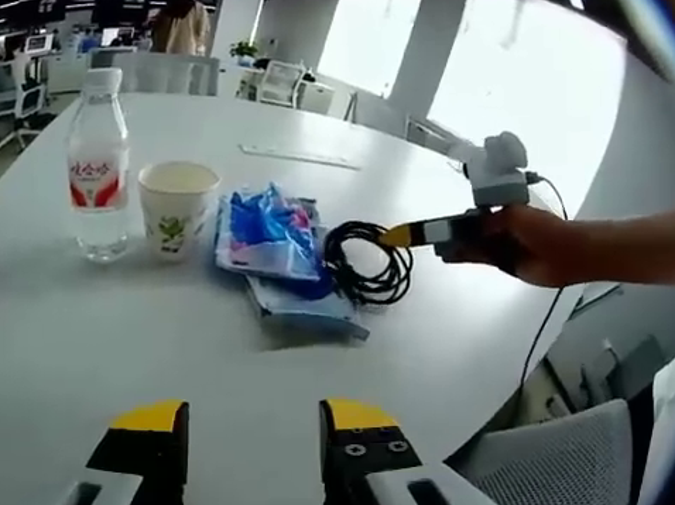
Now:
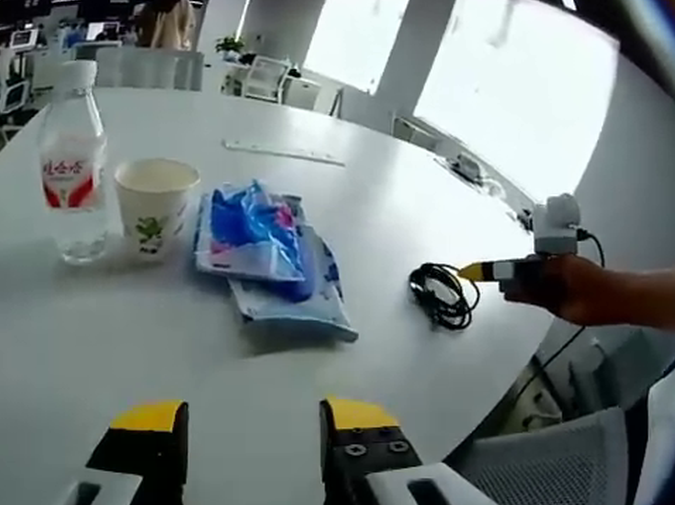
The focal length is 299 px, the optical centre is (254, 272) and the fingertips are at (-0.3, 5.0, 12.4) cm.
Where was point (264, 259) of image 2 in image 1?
[281, 258]
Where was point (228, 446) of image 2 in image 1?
[238, 437]
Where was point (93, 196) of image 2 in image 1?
[118, 197]
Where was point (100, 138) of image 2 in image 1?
[126, 141]
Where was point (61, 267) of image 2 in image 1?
[83, 264]
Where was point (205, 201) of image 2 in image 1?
[224, 202]
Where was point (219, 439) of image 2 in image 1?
[230, 430]
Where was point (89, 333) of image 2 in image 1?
[111, 327]
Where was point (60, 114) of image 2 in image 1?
[87, 118]
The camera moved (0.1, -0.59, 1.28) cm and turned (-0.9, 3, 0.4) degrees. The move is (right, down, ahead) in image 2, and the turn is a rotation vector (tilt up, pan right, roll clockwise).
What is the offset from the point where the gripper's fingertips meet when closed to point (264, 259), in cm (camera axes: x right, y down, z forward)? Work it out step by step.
In image 1: (281, 258)
Lens distortion: small
With the camera's turn undone = (281, 258) rotated by (0.9, -3, -0.4) degrees = (265, 253)
Shift in y = 253 - 259 = -6 px, too small to triangulate
Depth by eye ≈ 24.9 cm
Right of the camera = (x - centre x) * depth / focal length = (264 - 254) * 24.9 / 299 = 0.8 cm
Down from the camera = (y - centre y) * depth / focal length = (259 - 272) * 24.9 / 299 = -1.1 cm
From the fingertips = (right, down, depth) - fingertips = (0.8, -1.1, 24.9) - (-0.3, 5.0, 12.4) = (1.1, -6.1, 12.5) cm
Would the fingertips close on that exact spot? no
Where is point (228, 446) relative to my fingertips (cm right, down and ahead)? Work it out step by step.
In image 1: (238, 437)
Lens distortion: too large to triangulate
Depth by eye ≈ 16.8 cm
Right of the camera ≈ -1.7 cm
Down from the camera ≈ 11.1 cm
From the fingertips = (right, down, depth) - fingertips = (-1.7, 11.1, 16.8) - (-0.3, 5.0, 12.4) = (-1.4, 6.1, 4.4) cm
Would the fingertips close on that exact spot? no
